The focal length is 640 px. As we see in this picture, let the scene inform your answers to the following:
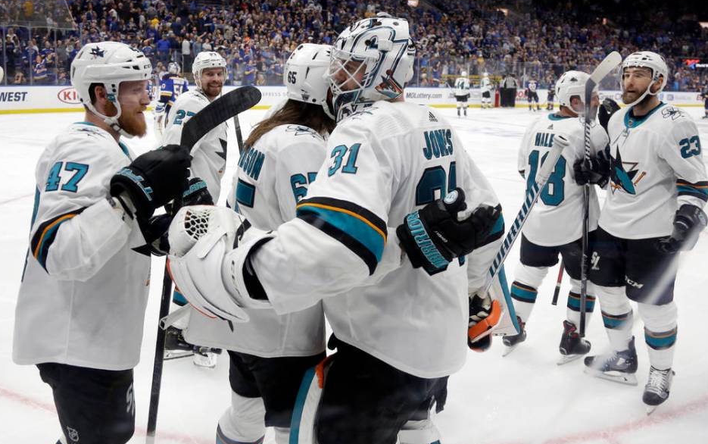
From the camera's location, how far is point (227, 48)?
1658cm

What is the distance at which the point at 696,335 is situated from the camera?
12.6 feet

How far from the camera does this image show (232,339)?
182 cm

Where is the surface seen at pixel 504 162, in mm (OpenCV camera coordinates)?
(2228, -879, 9479)

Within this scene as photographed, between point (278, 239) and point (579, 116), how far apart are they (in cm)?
288

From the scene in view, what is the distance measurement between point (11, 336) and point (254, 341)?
2.32 m

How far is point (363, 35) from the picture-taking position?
1.47 metres

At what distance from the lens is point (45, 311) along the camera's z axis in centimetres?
172

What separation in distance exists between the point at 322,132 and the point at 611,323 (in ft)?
6.87

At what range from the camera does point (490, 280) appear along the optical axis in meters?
1.84

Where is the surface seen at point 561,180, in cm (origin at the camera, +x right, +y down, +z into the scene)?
(113, -22, 349)

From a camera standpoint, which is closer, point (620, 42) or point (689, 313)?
point (689, 313)

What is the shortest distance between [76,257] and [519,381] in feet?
7.94

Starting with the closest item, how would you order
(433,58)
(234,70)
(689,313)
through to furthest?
(689,313) → (234,70) → (433,58)

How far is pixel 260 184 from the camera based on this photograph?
6.01 feet

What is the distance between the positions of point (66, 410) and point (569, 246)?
2716 millimetres

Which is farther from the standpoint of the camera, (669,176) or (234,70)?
(234,70)

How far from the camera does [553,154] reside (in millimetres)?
2475

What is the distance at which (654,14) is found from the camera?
111 feet

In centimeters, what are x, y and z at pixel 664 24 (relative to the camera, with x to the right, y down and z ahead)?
(1603, -1019, 3308)

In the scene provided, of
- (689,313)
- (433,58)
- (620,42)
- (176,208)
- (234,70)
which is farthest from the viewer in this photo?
(620,42)

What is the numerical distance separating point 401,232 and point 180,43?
17033 mm

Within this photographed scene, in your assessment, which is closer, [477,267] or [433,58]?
[477,267]
